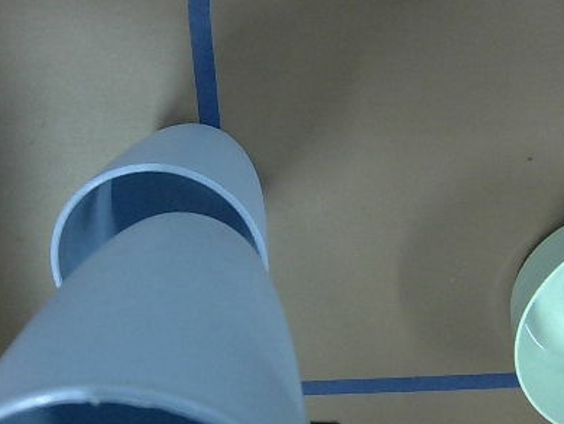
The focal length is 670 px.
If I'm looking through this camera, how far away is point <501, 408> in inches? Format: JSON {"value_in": 15.2}
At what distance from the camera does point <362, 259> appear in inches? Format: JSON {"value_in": 13.8}
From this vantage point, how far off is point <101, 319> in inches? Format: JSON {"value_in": 5.2}
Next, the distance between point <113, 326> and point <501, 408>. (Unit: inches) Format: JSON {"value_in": 12.3}
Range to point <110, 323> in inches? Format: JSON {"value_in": 5.1}
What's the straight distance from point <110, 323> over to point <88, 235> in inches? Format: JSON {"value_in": 5.4}
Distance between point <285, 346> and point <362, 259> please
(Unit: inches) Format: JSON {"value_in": 7.5}
